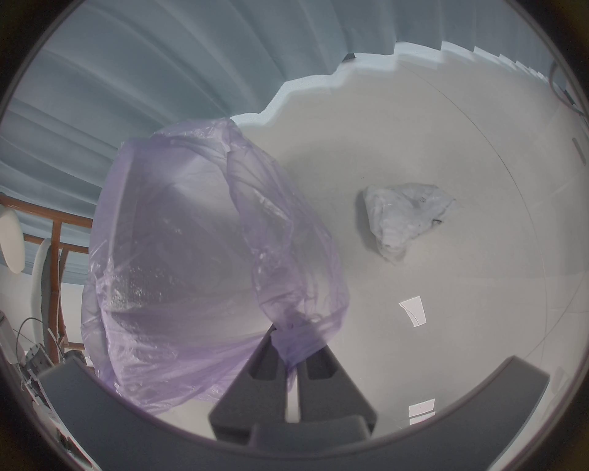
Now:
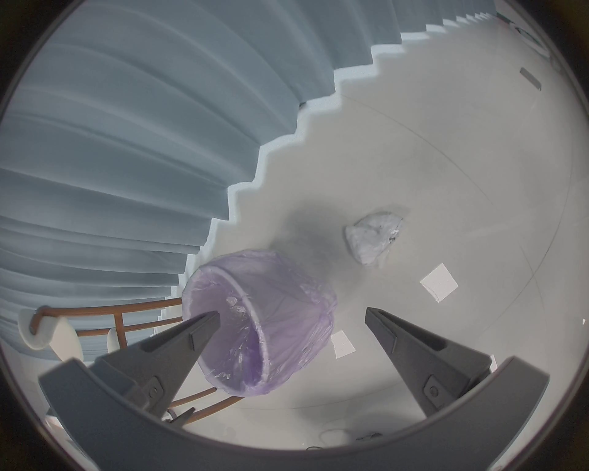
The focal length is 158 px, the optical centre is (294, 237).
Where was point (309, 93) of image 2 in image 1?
[363, 44]
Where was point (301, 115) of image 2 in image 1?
[344, 66]
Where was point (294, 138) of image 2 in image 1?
[329, 83]
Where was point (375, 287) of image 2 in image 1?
[381, 291]
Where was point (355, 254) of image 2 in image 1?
[375, 225]
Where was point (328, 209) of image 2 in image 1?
[345, 163]
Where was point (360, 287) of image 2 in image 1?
[357, 284]
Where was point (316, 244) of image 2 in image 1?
[314, 203]
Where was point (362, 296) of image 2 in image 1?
[356, 297]
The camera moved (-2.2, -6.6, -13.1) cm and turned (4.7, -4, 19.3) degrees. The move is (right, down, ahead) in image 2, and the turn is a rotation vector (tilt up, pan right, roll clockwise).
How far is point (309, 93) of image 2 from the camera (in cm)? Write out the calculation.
Match in image 1: (363, 44)
Lens distortion: too large to triangulate
Depth ≈ 37.9 cm
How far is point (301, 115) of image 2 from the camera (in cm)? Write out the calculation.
Match in image 1: (344, 66)
Lens distortion: too large to triangulate
Depth ≈ 46.6 cm
